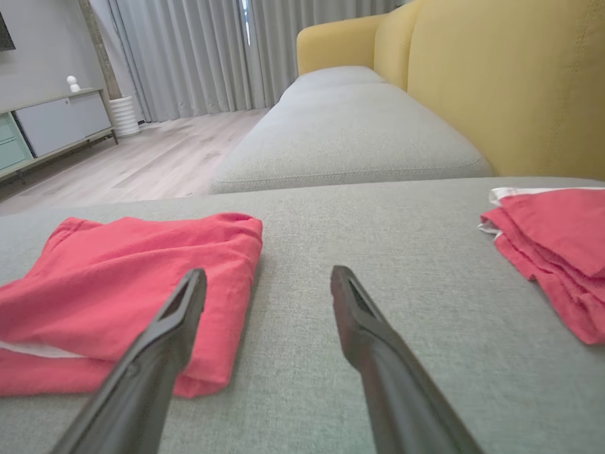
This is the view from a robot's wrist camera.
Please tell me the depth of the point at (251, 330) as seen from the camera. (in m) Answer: 0.201
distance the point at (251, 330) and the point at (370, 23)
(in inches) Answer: 106.6
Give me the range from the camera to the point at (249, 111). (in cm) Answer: 339.2
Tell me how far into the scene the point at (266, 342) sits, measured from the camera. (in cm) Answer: 19.3
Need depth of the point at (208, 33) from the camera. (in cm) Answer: 324.9
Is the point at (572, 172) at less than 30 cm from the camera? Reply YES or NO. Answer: NO
